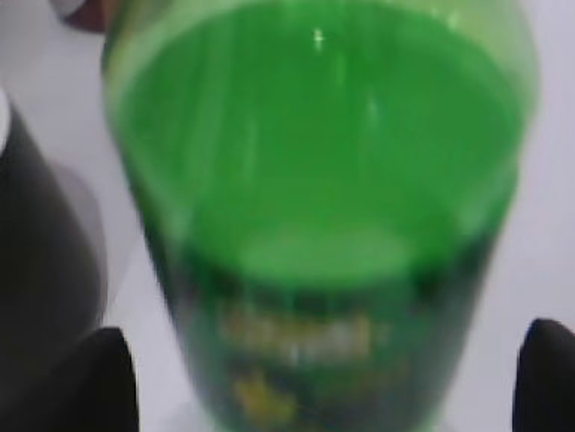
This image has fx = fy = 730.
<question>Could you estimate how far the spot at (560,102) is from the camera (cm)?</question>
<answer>29.1 centimeters.</answer>
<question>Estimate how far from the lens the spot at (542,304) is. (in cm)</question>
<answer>23.6 centimeters.</answer>
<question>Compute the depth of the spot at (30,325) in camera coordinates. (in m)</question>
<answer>0.218 meters.</answer>
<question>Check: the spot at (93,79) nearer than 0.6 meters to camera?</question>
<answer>Yes.</answer>
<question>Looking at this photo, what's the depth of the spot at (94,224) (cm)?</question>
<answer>26.4 centimeters.</answer>
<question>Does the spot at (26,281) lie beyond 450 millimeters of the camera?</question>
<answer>No.</answer>
